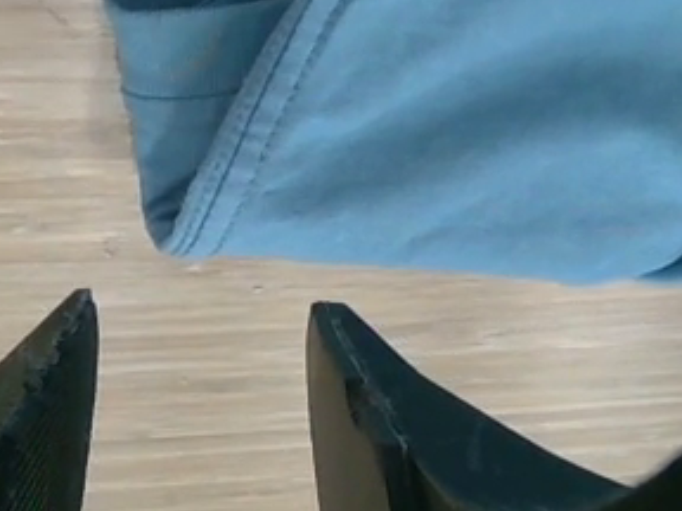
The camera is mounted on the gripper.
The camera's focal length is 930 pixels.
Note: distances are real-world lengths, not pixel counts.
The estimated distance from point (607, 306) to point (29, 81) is eight inches.
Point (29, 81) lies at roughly eight inches from the camera.
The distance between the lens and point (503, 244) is eight inches.
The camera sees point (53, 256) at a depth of nine inches.
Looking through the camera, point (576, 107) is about eight inches away.
